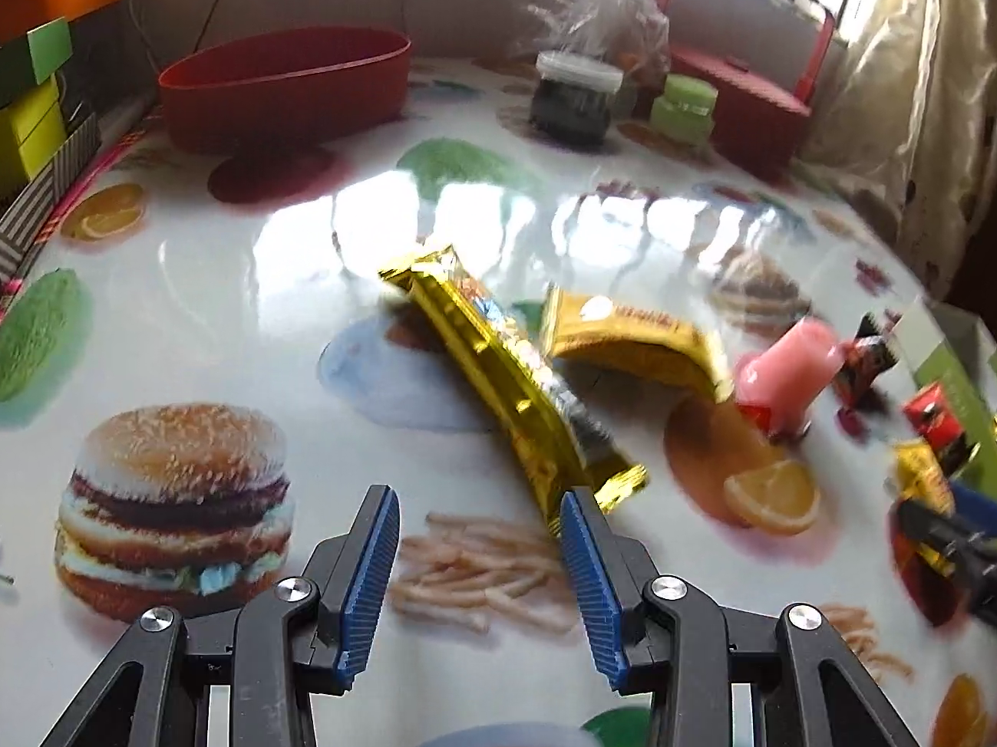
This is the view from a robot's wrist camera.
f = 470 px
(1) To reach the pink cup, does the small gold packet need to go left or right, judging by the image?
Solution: Right
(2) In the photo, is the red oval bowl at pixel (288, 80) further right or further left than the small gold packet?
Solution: Left
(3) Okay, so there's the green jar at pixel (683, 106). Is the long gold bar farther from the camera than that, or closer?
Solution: Closer
